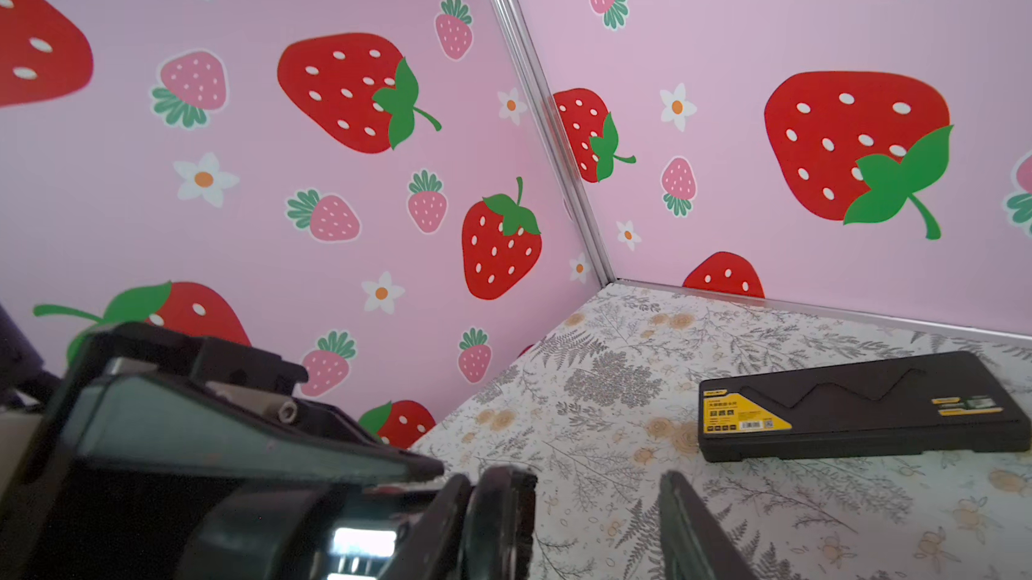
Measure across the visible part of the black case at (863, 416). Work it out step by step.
Actual size ≈ 8.8 cm
Opposite edges: (862, 362), (865, 455)
Apparent size = √((865 - 862)² + (455 - 362)²) = 93 px
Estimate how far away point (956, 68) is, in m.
0.37
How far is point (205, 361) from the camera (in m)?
0.13
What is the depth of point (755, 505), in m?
0.36
